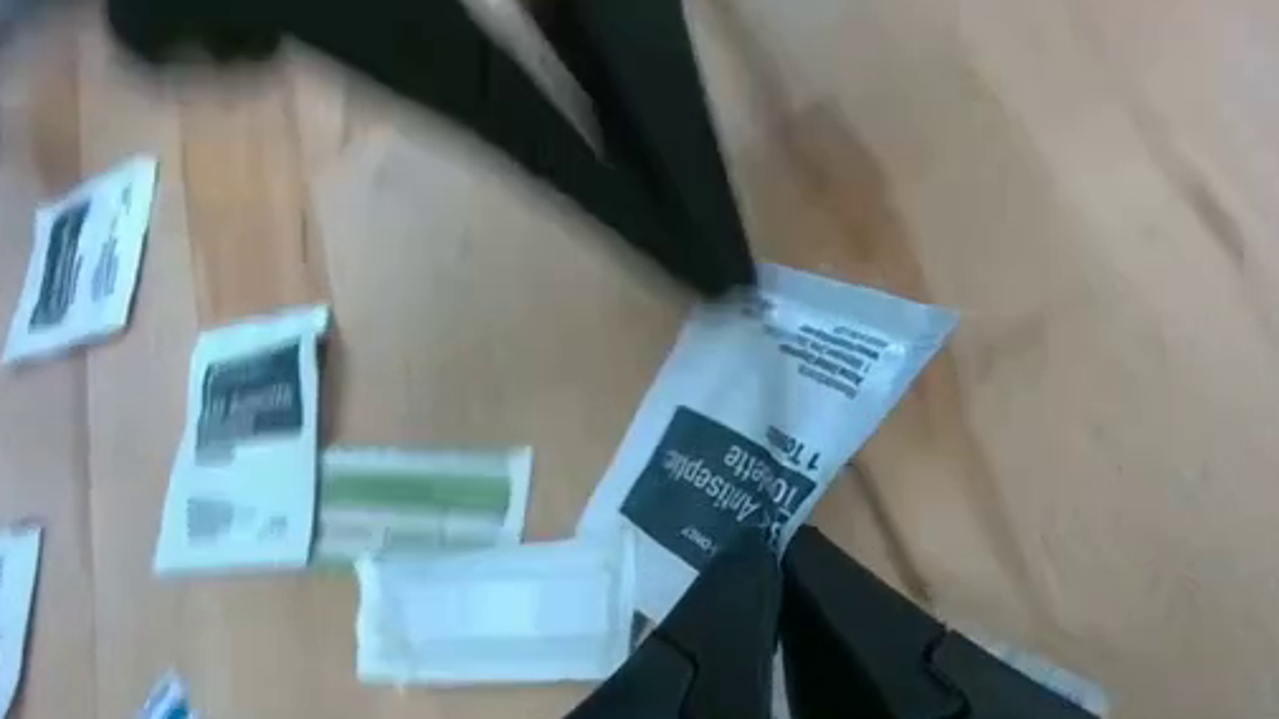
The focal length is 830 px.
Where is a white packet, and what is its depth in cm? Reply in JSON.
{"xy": [241, 494], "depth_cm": 17.2}
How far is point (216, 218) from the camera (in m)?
0.205
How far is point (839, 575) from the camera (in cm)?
8.9
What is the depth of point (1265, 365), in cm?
9.6
